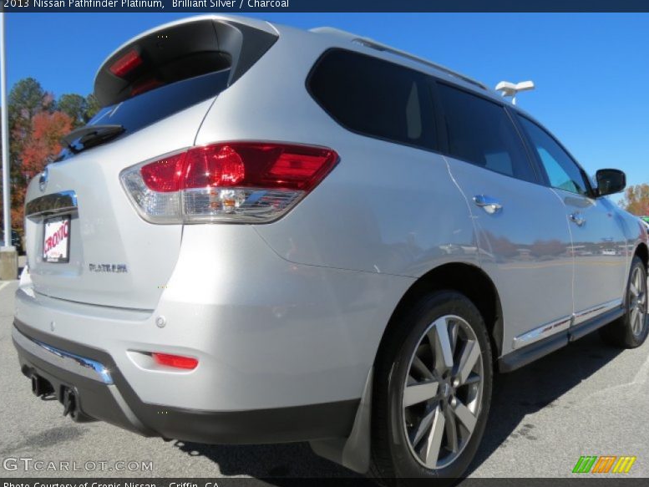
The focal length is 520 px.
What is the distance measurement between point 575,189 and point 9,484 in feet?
12.4

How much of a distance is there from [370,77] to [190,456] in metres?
1.98

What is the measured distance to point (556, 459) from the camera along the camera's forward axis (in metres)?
2.51

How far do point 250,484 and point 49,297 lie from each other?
3.89 feet

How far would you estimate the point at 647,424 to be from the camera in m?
2.92

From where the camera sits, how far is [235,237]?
5.17ft

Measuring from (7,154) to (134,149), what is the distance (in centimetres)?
1425

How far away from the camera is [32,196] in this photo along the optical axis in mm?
2441

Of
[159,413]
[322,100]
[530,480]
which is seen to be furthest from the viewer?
[530,480]

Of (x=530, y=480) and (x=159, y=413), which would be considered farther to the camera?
(x=530, y=480)

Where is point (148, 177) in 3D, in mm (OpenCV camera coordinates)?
(-585, -219, 1713)

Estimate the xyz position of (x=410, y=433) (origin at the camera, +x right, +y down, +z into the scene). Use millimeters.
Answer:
(348, 767, 2084)

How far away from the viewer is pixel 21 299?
7.80 feet

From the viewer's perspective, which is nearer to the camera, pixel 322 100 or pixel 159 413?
pixel 159 413

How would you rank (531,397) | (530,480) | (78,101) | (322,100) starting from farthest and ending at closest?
1. (78,101)
2. (531,397)
3. (530,480)
4. (322,100)

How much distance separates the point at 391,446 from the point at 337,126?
1197 millimetres

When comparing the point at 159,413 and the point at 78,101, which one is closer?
the point at 159,413

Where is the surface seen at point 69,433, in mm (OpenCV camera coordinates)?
(-1390, 1034, 2813)

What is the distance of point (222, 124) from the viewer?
5.46 feet

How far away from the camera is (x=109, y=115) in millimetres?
2506

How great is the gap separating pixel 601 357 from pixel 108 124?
4196 millimetres

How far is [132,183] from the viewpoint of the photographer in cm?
175

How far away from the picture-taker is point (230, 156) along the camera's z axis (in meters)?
1.63
